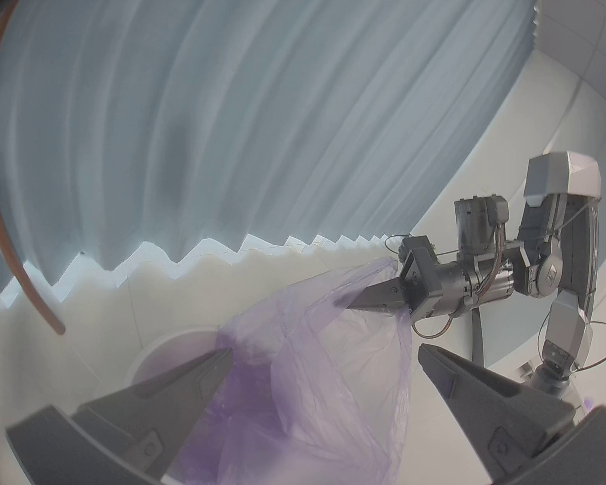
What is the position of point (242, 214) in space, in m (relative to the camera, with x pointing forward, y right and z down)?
(0.605, -0.185, -0.086)

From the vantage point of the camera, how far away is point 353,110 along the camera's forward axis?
0.539 metres

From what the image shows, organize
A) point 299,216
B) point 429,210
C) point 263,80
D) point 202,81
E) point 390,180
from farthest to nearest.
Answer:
point 429,210 → point 390,180 → point 299,216 → point 263,80 → point 202,81

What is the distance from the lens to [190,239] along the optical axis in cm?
60.5

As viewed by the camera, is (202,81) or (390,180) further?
(390,180)

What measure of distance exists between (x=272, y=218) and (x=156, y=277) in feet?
1.444

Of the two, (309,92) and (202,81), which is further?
(309,92)

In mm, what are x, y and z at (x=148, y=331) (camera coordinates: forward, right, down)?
(393, -382, 210)

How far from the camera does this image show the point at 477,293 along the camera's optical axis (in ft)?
0.528

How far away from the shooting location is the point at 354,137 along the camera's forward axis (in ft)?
2.055

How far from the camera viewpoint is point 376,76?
46.8 centimetres

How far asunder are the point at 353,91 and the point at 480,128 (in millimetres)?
1405

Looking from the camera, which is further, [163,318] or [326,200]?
[326,200]

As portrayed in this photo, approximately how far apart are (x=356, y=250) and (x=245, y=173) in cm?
85.0

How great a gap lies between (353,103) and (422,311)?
0.600 metres

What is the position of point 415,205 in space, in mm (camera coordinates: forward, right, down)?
(1407, 872, -296)

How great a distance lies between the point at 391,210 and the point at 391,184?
0.290m

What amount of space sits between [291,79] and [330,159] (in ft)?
0.968

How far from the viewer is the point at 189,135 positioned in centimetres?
33.8

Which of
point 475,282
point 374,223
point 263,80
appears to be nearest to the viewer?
point 475,282

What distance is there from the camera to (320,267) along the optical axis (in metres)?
0.913

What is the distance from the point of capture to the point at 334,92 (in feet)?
1.547

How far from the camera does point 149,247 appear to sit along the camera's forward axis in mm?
522
